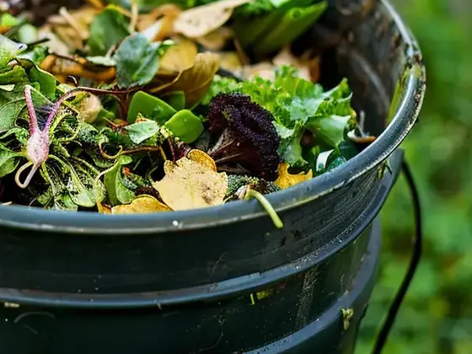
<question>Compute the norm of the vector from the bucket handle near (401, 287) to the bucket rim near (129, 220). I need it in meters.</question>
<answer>Around 0.271m.</answer>
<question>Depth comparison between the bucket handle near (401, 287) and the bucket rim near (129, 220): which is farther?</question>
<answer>The bucket handle is more distant.</answer>
